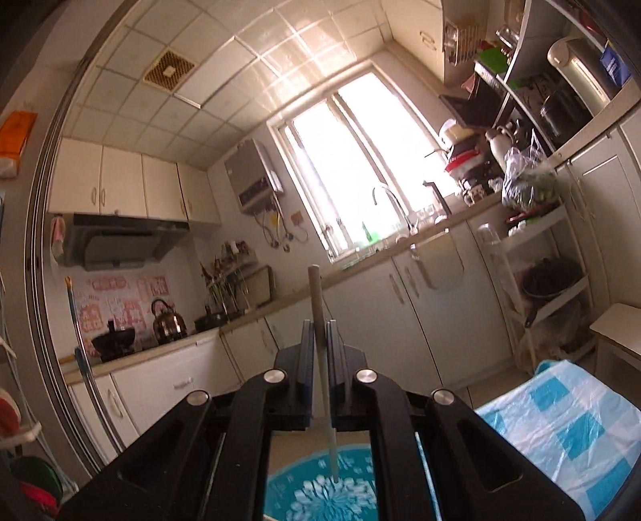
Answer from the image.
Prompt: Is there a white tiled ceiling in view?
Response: yes

